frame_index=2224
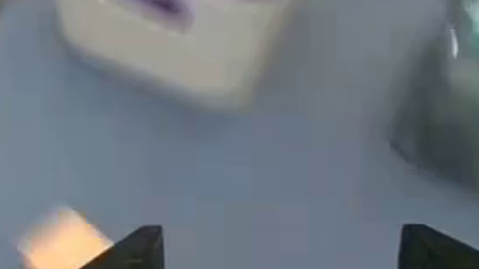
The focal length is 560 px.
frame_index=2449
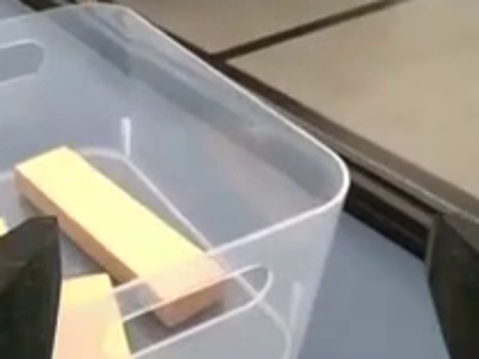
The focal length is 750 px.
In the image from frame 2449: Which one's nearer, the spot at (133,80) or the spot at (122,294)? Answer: spot at (122,294)
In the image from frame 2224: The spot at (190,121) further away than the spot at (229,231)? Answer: yes
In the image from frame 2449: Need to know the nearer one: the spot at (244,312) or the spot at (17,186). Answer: spot at (244,312)
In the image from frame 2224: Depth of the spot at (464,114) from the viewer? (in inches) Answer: 11.6
